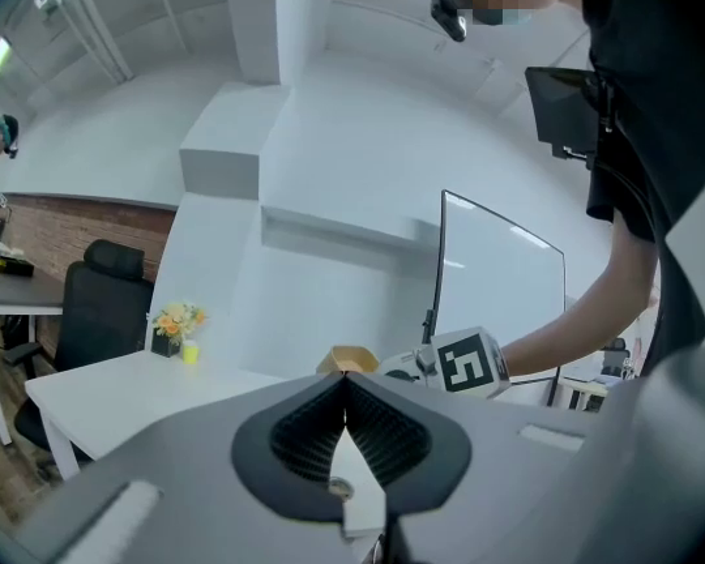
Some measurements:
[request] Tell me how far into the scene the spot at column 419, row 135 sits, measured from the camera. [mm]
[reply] I'd say 1079mm.
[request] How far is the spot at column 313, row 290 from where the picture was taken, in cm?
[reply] Maybe 97.7cm.
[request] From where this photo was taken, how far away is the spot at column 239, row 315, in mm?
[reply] The spot at column 239, row 315 sits about 801mm away.
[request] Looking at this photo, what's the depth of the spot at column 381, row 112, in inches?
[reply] About 40.9in from the camera.
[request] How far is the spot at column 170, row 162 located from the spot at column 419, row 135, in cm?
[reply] approx 154.1cm
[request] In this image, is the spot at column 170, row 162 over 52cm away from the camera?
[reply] Yes.
